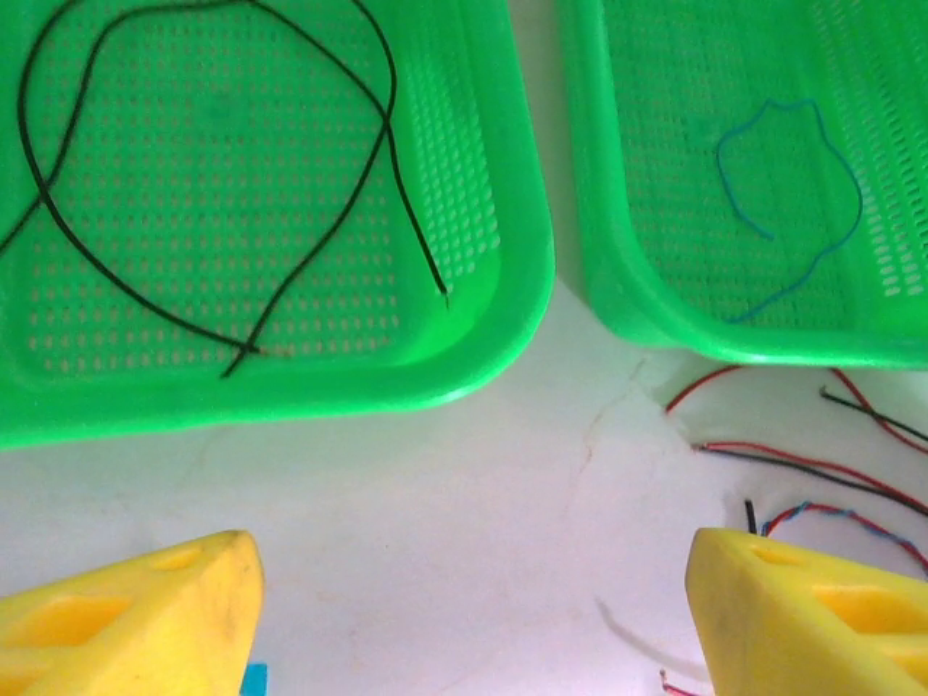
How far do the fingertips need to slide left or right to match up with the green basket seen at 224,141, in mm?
132 mm to the left, roughly.

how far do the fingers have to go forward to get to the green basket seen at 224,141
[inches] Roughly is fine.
Close to 10 in.

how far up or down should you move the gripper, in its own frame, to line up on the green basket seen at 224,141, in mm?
Go 40 mm up.

